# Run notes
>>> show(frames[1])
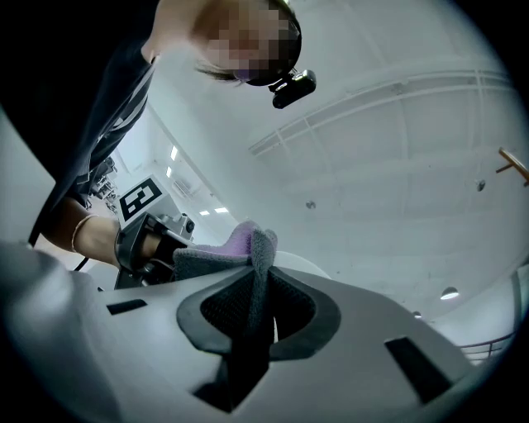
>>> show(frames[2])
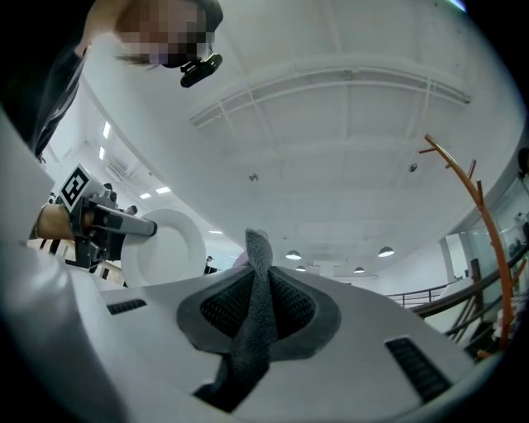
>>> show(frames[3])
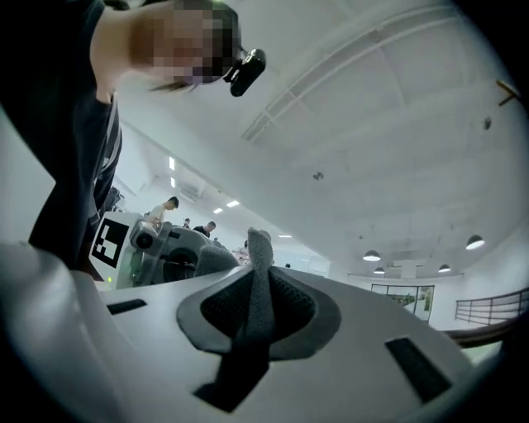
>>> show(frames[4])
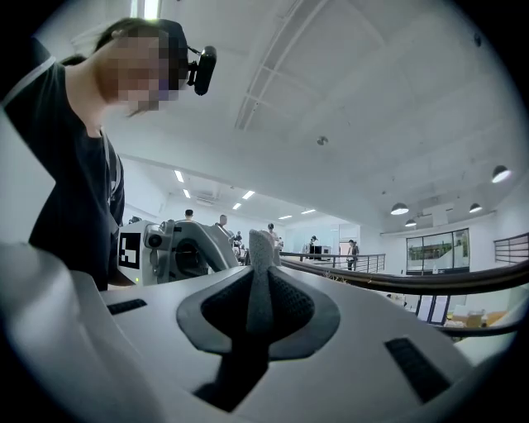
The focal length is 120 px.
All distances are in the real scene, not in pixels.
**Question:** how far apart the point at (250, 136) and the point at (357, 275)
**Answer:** 2.9 m

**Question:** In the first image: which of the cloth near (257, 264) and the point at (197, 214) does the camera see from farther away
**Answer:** The point at (197, 214)

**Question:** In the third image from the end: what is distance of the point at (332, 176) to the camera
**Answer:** 2.8 m

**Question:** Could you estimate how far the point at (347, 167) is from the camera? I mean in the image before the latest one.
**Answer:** 2.5 m

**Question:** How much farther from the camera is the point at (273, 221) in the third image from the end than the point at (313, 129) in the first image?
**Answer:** 3.2 m

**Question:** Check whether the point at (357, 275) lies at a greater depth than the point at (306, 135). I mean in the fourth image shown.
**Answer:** No

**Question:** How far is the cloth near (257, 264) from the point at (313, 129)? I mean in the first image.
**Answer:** 2.4 m

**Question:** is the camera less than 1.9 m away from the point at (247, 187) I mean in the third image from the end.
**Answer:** No

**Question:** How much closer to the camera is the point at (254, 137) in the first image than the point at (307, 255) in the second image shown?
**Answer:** 3.9 m

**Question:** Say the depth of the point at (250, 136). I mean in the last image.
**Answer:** 2.6 m

